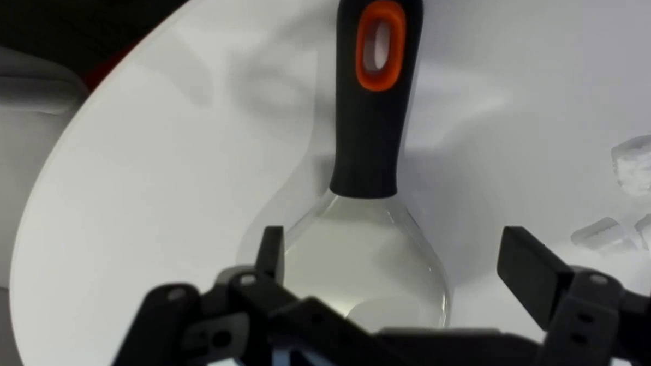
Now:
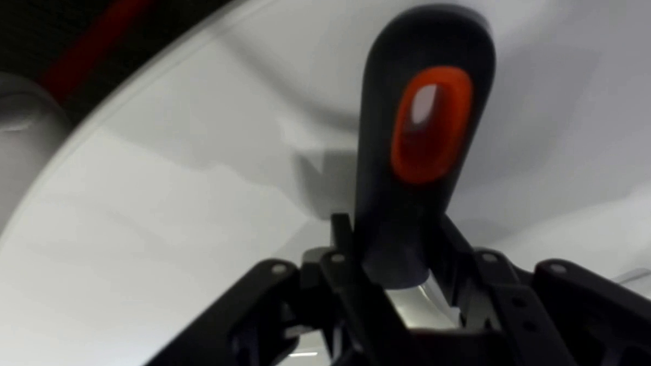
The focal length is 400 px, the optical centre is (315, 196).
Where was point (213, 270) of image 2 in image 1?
[239, 188]
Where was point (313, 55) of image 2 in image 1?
out of view
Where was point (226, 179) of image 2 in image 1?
[269, 86]
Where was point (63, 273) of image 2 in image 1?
[107, 179]
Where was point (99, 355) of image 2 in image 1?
[111, 288]
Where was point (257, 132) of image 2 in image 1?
[302, 42]
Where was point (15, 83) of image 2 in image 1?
[61, 72]
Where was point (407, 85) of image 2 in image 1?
moved
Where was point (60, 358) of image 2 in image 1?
[73, 288]
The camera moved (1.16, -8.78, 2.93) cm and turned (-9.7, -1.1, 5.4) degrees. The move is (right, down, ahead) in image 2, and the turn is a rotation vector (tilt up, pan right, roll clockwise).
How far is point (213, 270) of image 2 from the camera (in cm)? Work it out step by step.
In image 1: (239, 188)
Lens distortion: small
Without the rotation = (239, 188) rotated by (9.7, 1.1, -5.4) degrees = (242, 127)
Disparity in y = 127 - 270 = -143 px
Pixels from centre = 127 - 196 = -69 px
Depth = (focal length · move down - pixels from centre · move ahead) / disparity = (400 · (-8.78) - (-69) · 2.93) / (-143) = (-3512 - (-202.17)) / (-143) = -3309.83 / (-143) = 23.1 cm
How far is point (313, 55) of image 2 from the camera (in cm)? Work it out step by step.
In image 1: out of view, so can't triangulate
Depth by eye ≈ 14.0 cm
